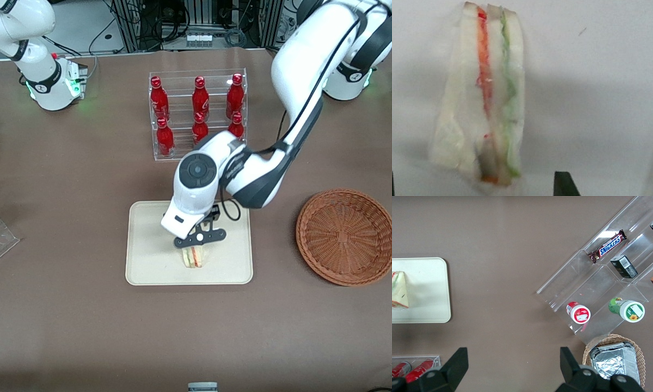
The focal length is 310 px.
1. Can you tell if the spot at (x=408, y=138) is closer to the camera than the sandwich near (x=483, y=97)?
no
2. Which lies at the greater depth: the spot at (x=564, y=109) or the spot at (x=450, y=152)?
spot at (x=564, y=109)
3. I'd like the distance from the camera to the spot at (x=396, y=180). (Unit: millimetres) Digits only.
291
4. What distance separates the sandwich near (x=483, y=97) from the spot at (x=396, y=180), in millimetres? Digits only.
141
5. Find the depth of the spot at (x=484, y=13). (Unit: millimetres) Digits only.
247
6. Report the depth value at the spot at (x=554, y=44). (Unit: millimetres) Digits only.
283
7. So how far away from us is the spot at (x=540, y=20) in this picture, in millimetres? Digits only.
276
